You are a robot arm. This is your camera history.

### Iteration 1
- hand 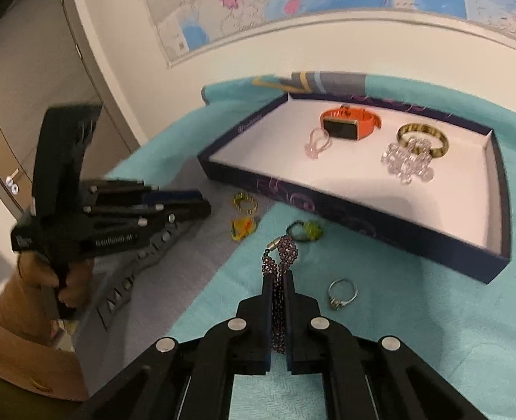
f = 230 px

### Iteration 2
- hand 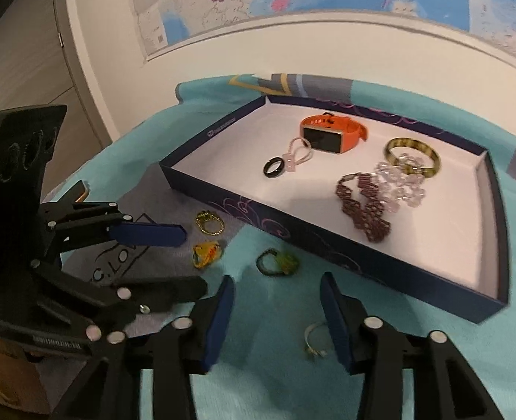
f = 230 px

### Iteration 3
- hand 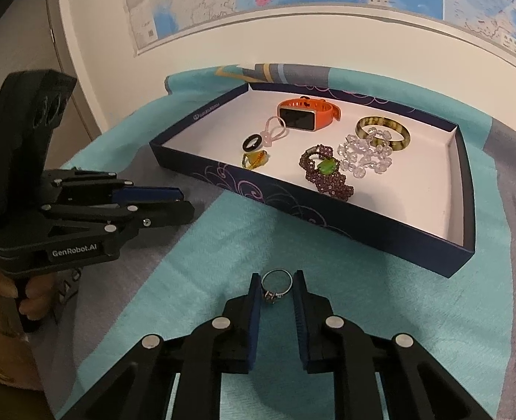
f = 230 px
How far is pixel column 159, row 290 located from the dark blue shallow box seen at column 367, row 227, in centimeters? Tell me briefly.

Around 14.0 cm.

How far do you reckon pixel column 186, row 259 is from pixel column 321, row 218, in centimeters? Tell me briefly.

Around 9.7 cm.

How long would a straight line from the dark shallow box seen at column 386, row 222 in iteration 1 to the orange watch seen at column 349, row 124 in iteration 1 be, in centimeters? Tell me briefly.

That's roughly 13.8 cm.

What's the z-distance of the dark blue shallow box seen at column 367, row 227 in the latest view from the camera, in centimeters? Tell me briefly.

12.3 cm or so.

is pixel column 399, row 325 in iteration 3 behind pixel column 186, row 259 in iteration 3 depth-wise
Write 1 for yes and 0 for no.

0

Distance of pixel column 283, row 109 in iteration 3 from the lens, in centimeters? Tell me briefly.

23.3 cm.

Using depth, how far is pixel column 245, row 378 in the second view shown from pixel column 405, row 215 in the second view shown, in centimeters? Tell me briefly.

roughly 15.7 cm

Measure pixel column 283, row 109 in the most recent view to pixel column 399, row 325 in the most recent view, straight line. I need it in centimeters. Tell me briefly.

I'd say 22.6 cm.

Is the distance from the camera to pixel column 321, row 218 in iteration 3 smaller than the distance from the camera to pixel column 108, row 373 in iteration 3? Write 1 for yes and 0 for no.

0

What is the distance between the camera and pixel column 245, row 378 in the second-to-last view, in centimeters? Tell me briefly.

About 9.8 cm.

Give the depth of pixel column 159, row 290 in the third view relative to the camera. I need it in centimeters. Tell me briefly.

I'd estimate 14.0 cm.

